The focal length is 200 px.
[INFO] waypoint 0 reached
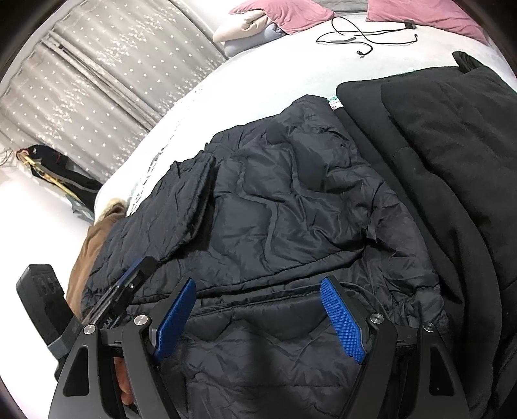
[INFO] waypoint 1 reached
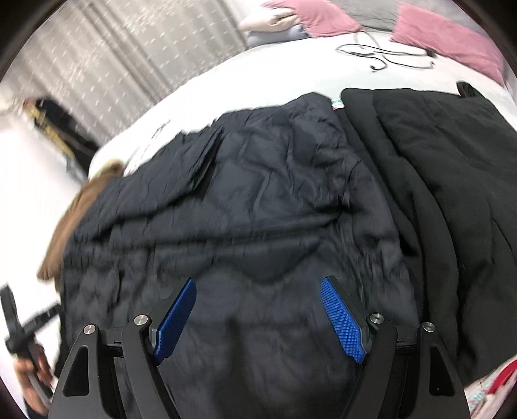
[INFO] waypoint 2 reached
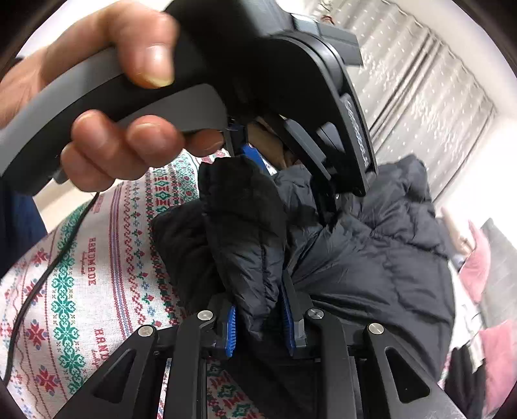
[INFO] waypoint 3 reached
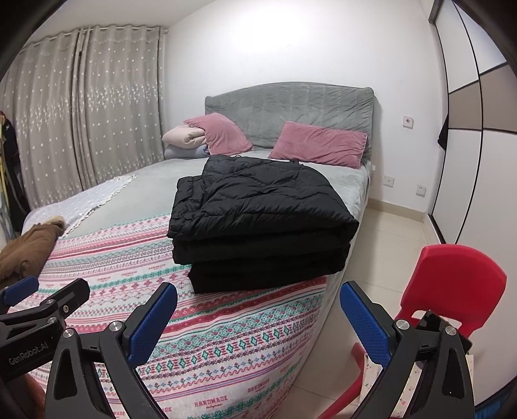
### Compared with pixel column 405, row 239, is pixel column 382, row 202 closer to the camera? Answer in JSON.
{"result": false}

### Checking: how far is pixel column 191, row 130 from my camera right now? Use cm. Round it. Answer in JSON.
{"result_cm": 152}

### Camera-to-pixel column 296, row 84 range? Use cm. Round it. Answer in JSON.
{"result_cm": 141}

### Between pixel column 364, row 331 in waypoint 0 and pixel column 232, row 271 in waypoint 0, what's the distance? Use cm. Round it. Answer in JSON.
{"result_cm": 14}

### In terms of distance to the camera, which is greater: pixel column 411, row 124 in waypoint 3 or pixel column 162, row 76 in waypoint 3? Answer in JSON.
{"result": "pixel column 162, row 76 in waypoint 3"}

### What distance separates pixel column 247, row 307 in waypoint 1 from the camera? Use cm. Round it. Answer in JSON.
{"result_cm": 16}

